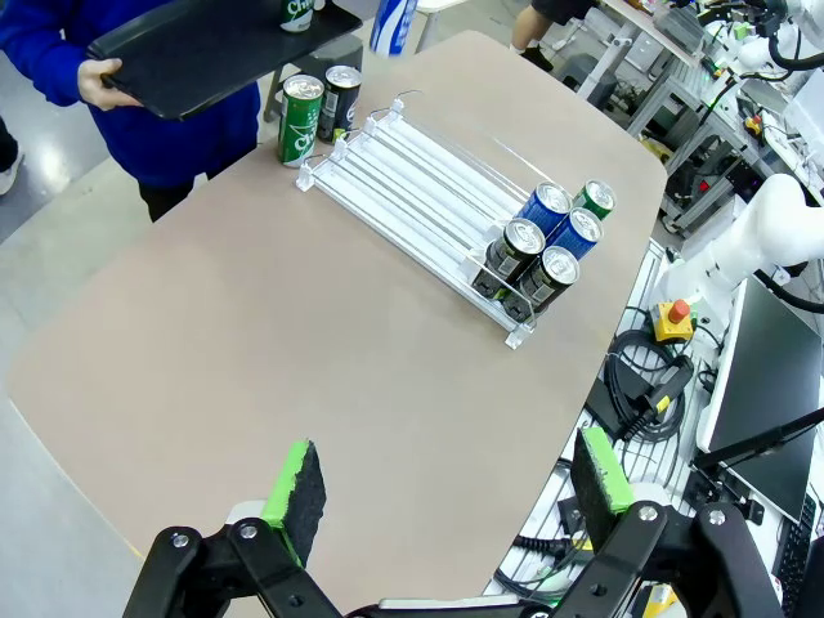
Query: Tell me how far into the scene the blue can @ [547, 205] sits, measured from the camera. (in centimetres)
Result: 54.5 centimetres from the camera.
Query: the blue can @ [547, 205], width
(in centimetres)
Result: Around 4.8 centimetres across.
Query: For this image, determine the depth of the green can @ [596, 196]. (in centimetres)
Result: 58.4 centimetres.
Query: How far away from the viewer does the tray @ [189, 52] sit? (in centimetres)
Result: It's 54.7 centimetres away.
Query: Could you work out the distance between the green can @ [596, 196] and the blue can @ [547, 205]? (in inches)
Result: About 3.7 inches, straight-line.
